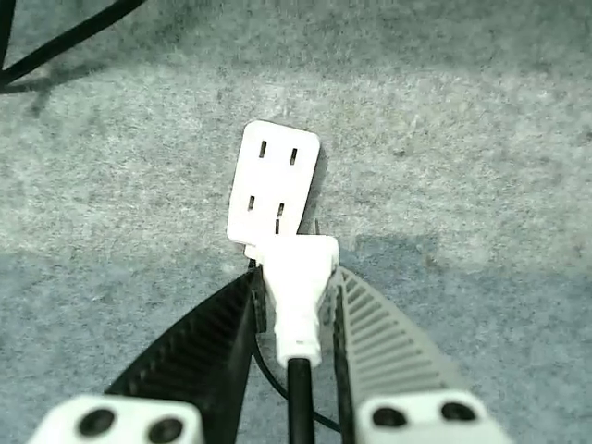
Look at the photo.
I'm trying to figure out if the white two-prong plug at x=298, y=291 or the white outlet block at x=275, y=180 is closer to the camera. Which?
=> The white two-prong plug is closer.
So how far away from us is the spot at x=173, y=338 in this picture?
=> Around 9.6 cm.
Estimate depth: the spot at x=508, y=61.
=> Somewhere near 17.1 cm.
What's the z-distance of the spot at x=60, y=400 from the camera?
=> I'd estimate 21.5 cm.
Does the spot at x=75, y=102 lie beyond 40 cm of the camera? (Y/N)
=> N
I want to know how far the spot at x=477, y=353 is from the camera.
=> It's about 21.6 cm away.
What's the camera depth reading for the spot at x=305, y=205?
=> 18.8 cm, roughly.
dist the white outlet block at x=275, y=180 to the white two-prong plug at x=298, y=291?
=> About 6.7 cm.
